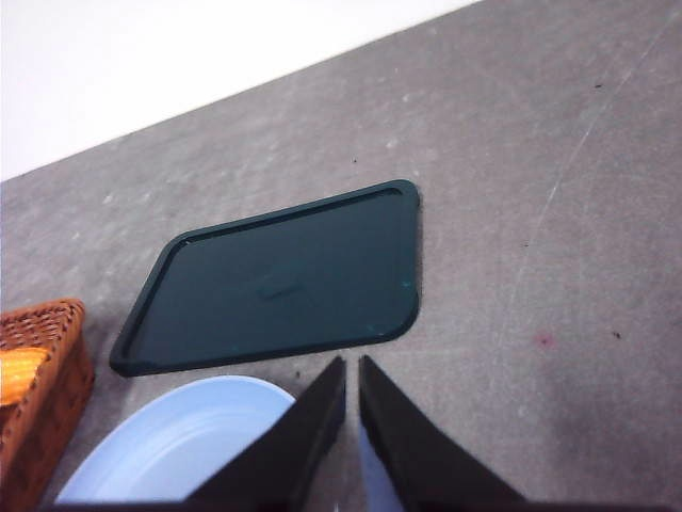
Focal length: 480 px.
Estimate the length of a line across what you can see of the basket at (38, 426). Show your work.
Actual size ~ 13.8 cm
Opposite edges: (46, 302), (46, 484)
Apparent size = 484 - 302 = 182 px
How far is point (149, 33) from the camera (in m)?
0.69
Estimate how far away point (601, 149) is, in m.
0.36
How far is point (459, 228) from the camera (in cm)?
36.2
